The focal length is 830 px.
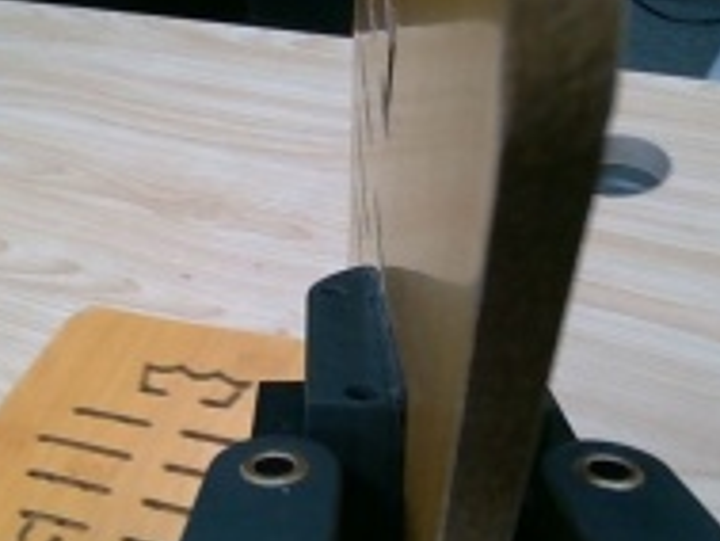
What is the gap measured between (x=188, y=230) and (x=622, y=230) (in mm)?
197

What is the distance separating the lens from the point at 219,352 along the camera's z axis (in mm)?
321

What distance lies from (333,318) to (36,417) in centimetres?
24.6

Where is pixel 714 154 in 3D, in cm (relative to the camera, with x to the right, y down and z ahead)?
(16.1, -5.3, 38.6)

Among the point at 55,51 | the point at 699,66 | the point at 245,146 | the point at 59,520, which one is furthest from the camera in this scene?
the point at 699,66

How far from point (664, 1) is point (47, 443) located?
6.029ft

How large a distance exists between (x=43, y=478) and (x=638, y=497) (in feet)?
0.85

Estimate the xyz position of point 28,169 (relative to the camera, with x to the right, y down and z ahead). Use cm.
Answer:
(-18.6, -5.6, 45.9)

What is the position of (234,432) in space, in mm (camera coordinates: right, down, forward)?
(-45, 58, 290)

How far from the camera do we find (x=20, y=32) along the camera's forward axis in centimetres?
59.8

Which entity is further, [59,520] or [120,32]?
[120,32]

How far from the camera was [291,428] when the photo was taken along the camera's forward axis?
0.09 meters

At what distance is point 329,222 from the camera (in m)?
0.39

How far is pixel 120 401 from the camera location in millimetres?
308

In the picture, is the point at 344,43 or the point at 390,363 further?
the point at 344,43

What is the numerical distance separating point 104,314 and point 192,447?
90 millimetres

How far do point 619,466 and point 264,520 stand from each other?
0.03 metres

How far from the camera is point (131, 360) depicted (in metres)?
0.33

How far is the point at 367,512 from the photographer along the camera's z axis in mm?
82

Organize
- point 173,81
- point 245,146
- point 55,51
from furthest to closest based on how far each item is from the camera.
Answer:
1. point 55,51
2. point 173,81
3. point 245,146

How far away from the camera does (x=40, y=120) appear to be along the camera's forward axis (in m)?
0.50

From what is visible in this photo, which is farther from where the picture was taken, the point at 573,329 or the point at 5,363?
the point at 5,363

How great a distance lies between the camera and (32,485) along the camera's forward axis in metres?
0.28
